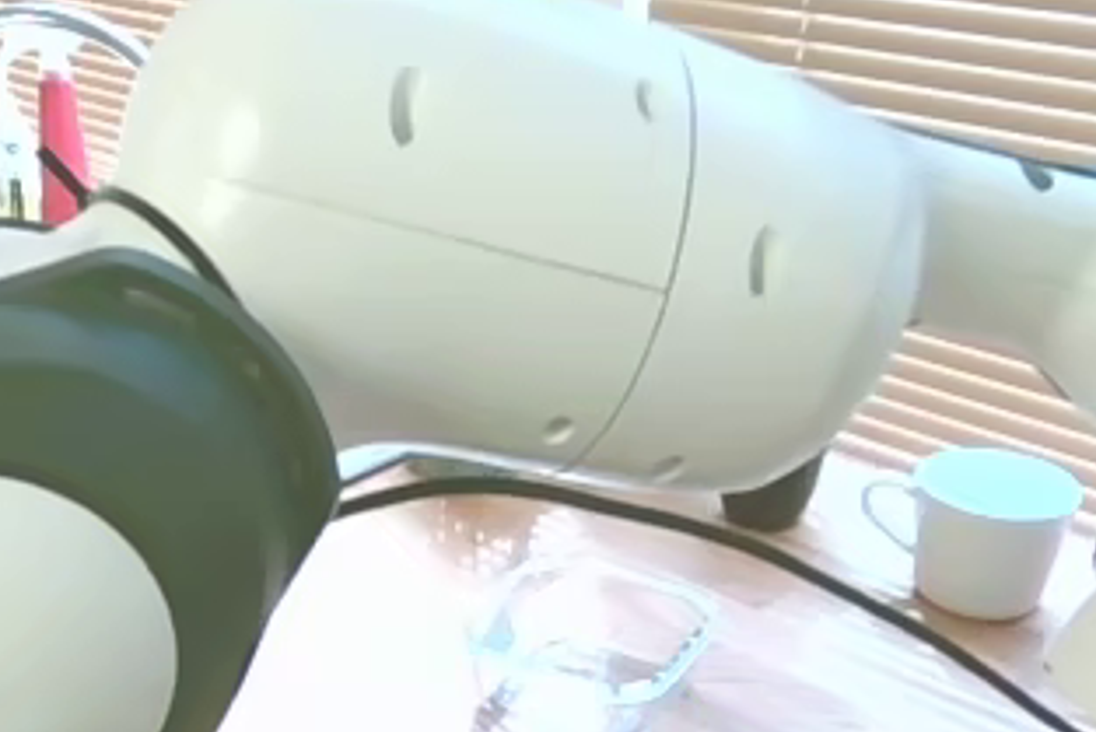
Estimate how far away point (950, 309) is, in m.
0.45
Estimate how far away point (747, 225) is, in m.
0.28
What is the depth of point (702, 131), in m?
0.28
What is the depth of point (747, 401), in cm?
29.7
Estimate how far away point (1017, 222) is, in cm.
43.1
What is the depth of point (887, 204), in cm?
29.9
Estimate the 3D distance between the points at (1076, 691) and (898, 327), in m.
0.33
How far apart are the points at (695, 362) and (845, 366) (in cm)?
3.9
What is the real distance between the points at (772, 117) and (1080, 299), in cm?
22.0
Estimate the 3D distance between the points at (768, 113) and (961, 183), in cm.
15.5
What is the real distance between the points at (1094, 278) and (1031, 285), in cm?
2.1
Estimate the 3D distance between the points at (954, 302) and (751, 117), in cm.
19.0
